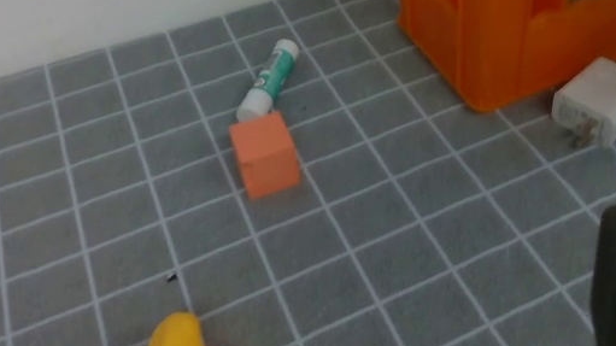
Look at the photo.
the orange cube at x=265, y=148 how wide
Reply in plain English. I'd estimate 1.5 inches.
